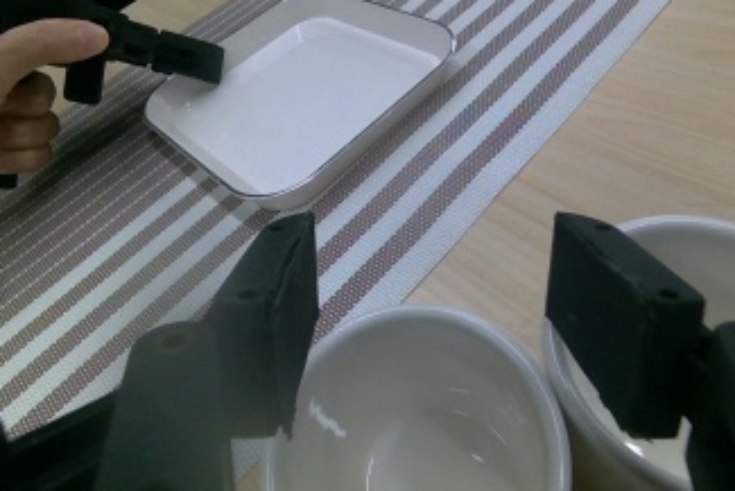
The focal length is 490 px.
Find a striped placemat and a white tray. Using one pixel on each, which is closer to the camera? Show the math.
Striped placemat: at (93, 254), depth ≈ 25.2 cm
White tray: at (335, 59), depth ≈ 31.0 cm
Comparison: 25.2 < 31.0
Closer: striped placemat
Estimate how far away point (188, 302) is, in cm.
22.0
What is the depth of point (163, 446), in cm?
5.0
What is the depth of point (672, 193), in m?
0.201
